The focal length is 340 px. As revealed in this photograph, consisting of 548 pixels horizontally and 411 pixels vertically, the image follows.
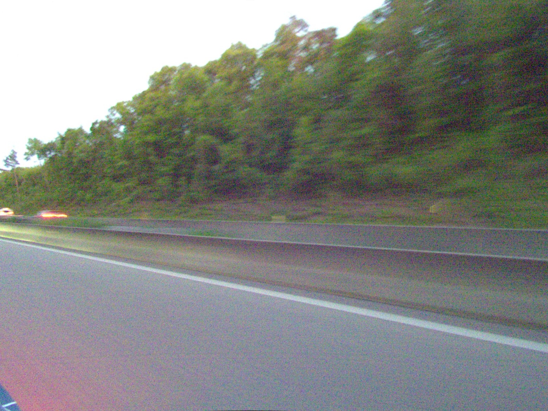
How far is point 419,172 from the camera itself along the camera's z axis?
30201mm

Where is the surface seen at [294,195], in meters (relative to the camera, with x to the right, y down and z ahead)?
(2.40, -1.21, 40.85)

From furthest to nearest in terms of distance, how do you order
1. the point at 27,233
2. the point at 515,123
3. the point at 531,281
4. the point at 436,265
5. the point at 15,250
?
the point at 515,123
the point at 27,233
the point at 15,250
the point at 436,265
the point at 531,281

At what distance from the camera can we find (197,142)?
49550 mm

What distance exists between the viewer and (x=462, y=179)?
93.5 feet

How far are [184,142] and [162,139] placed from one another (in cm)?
618

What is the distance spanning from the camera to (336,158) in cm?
3470

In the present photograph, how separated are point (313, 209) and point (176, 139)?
32573 mm

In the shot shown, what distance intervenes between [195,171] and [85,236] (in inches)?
1771

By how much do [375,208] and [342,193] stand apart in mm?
4685

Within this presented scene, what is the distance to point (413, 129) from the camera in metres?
38.0

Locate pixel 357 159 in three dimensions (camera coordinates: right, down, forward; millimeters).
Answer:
(8458, -4571, 35352)

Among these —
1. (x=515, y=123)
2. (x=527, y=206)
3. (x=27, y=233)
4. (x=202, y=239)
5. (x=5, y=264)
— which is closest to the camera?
(x=202, y=239)

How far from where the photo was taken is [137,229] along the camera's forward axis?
12607mm

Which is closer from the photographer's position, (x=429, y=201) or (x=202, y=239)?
(x=202, y=239)

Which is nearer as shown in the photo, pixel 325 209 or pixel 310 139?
pixel 325 209

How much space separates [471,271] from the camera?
495cm

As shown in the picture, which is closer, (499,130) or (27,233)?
(27,233)

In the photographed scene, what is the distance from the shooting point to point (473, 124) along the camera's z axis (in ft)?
112

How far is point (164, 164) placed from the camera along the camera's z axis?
6051 centimetres

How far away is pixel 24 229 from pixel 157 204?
38.3 m

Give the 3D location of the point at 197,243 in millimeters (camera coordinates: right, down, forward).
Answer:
(-1929, 923, 8466)

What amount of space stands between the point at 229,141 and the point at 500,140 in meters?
32.2
